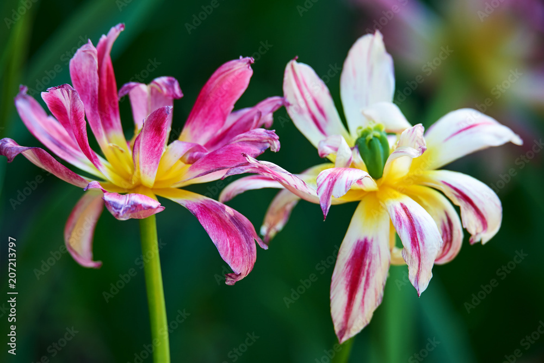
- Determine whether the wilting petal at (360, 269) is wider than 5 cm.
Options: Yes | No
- No
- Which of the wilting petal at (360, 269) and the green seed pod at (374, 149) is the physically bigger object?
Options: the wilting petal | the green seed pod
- the wilting petal
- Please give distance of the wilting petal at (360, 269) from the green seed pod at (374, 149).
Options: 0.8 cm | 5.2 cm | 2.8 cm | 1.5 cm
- 5.2 cm
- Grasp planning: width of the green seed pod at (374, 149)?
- 1.1 cm
